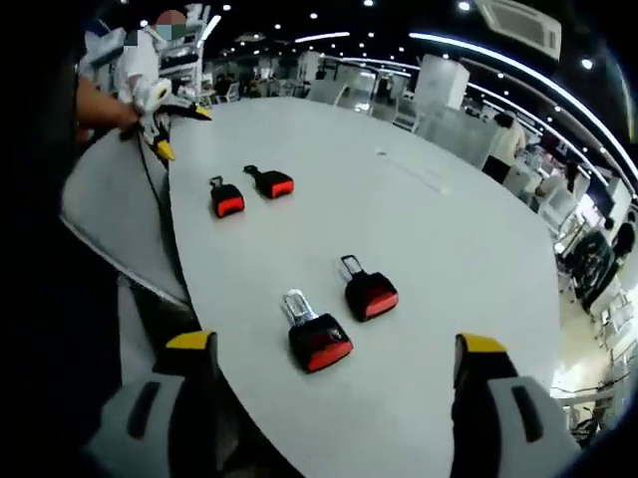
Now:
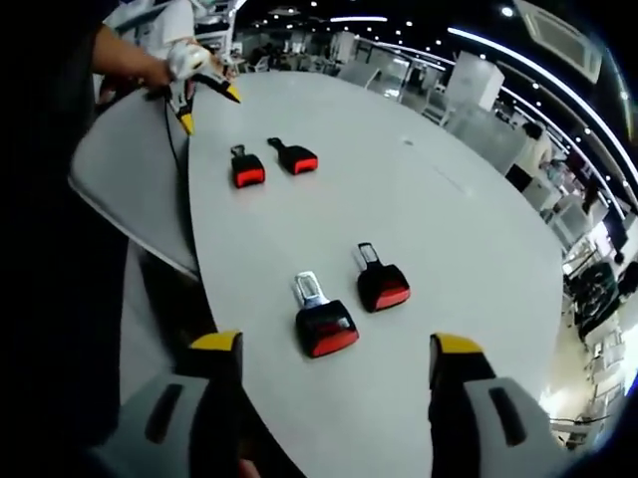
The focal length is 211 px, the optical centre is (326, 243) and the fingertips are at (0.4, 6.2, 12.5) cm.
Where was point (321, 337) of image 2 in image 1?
[316, 351]
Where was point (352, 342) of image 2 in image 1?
[347, 352]
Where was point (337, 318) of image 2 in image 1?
[328, 331]
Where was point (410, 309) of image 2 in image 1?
[401, 313]
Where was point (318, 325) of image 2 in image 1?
[311, 340]
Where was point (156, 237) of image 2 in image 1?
[147, 270]
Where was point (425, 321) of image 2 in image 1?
[418, 323]
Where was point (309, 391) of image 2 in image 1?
[312, 405]
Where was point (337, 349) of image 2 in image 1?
[332, 361]
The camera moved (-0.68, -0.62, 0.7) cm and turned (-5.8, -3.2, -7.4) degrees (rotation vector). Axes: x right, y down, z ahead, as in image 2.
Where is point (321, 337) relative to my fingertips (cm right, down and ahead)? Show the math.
In image 1: (316, 351)
Lens distortion: too large to triangulate
Depth by eye ≈ 17.5 cm
Right of the camera ≈ -0.4 cm
Down from the camera ≈ 8.4 cm
From the fingertips = (right, down, depth) - fingertips = (-0.4, 8.4, 17.5) - (0.4, 6.2, 12.5) = (-0.8, 2.2, 5.0) cm
Between the fingers? no
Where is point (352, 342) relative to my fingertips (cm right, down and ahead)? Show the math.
In image 1: (347, 352)
Lens distortion: too large to triangulate
Depth by eye ≈ 18.6 cm
Right of the camera ≈ 2.5 cm
Down from the camera ≈ 9.4 cm
From the fingertips = (right, down, depth) - fingertips = (2.5, 9.4, 18.6) - (0.4, 6.2, 12.5) = (2.1, 3.2, 6.1) cm
Between the fingers? no
